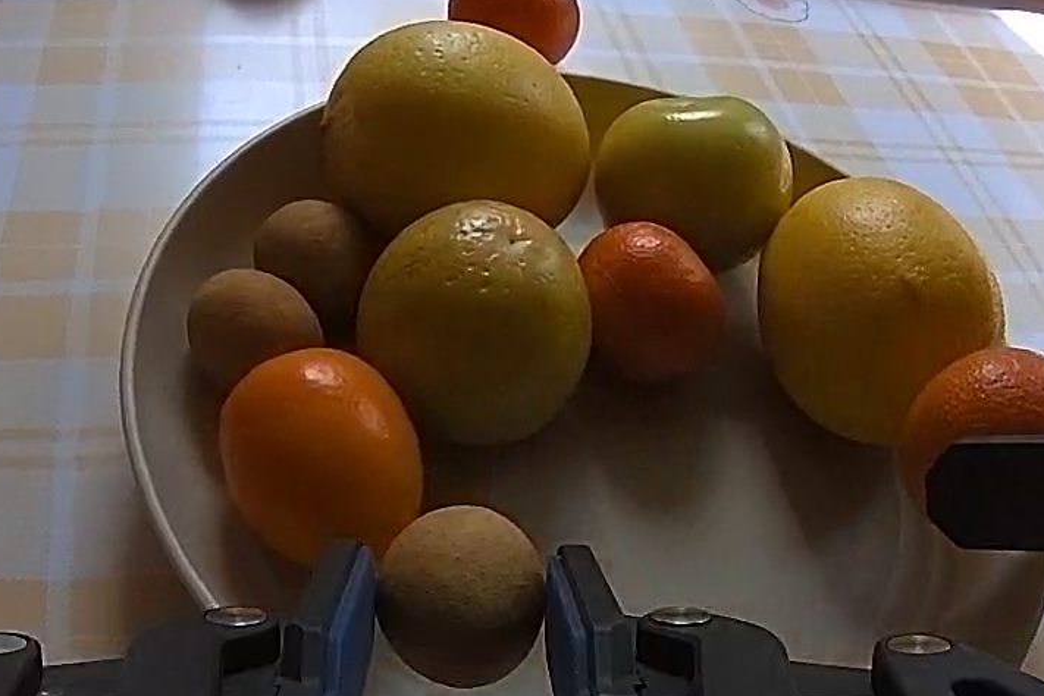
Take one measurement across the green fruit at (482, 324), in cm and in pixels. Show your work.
Actual span: about 4.5 cm
Opposite edges: (407, 228), (553, 414)
Span in the image = sqrt((553 - 407)^2 + (414 - 228)^2) = 236 px
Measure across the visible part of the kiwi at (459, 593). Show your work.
Actual span: about 2.5 cm
Opposite edges: (459, 505), (459, 686)
Span in the image = 686 - 505 = 181 px
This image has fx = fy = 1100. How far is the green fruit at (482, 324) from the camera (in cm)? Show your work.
Depth = focal length * actual span / span in the image = 1100 * 4.5 / 236 = 21.0 cm
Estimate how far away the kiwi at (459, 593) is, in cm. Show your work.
Depth = focal length * actual span / span in the image = 1100 * 2.5 / 181 = 15.2 cm
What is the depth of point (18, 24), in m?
0.31
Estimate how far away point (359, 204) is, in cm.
23.2
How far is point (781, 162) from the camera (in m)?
0.25
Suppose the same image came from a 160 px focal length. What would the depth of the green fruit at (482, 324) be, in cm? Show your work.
Depth = focal length * actual span / span in the image = 160 * 4.5 / 236 = 3.1 cm
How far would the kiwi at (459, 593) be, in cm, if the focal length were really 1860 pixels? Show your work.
Depth = focal length * actual span / span in the image = 1860 * 2.5 / 181 = 25.7 cm
